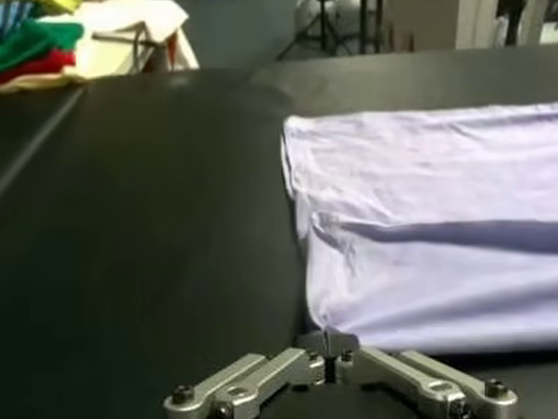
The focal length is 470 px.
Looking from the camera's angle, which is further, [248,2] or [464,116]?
[248,2]

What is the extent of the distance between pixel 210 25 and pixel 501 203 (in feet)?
14.57

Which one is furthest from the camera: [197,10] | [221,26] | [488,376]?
[197,10]

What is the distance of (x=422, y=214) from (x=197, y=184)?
18.5 cm

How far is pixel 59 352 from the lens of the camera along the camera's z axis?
0.854ft

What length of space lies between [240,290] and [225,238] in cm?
5.5

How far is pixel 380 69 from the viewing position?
0.60 m

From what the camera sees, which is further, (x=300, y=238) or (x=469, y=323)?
(x=300, y=238)

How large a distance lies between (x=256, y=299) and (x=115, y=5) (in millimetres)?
998

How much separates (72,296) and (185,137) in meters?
0.22

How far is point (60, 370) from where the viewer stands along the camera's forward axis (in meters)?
0.25

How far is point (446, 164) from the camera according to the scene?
384 mm

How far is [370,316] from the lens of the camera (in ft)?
0.87

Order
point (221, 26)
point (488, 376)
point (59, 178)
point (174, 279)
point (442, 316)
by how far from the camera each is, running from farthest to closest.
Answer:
1. point (221, 26)
2. point (59, 178)
3. point (174, 279)
4. point (442, 316)
5. point (488, 376)

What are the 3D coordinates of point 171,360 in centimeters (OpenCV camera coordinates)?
(-5.6, 8.0, 24.8)

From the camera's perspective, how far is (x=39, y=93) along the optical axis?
617 millimetres

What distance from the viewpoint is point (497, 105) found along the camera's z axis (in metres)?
0.48

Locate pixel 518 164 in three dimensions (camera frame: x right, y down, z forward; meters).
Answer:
(0.196, -0.037, 0.375)

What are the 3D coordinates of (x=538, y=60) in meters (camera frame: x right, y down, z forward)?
(0.333, -0.190, 0.587)

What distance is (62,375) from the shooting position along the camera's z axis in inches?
9.72

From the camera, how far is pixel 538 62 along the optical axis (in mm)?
583

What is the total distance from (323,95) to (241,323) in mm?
342

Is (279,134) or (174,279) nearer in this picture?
(174,279)
